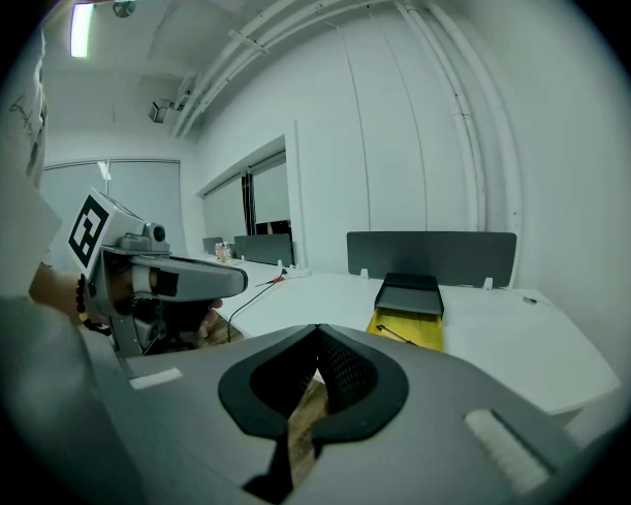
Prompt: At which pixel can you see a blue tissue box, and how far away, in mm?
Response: I don't see any blue tissue box in this image.

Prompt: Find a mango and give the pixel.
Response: No mango in view, so I can't say.

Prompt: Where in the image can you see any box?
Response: 409,294

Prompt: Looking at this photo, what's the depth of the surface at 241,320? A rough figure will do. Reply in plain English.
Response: Close to 517 mm.

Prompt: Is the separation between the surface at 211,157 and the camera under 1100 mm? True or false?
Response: false

